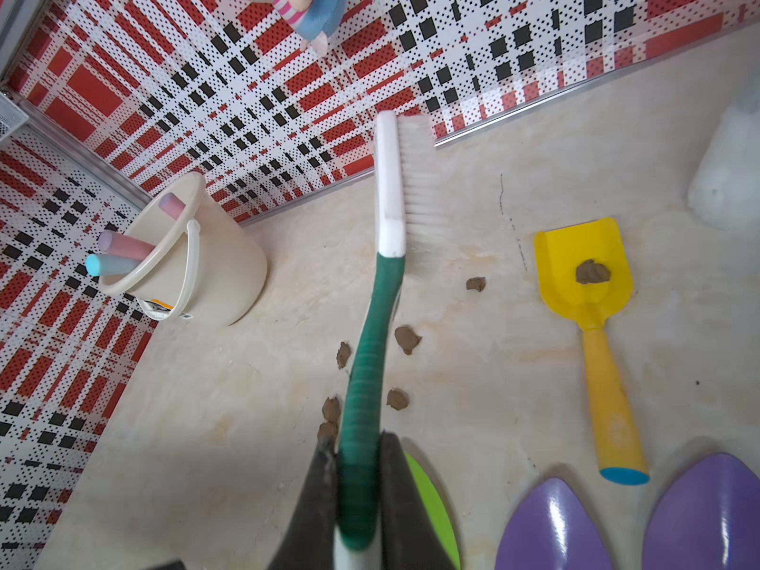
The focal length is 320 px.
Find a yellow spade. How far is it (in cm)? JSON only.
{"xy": [587, 303], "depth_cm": 28.2}
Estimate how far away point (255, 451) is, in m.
0.401
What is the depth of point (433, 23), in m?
0.441
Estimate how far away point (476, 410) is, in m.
0.290
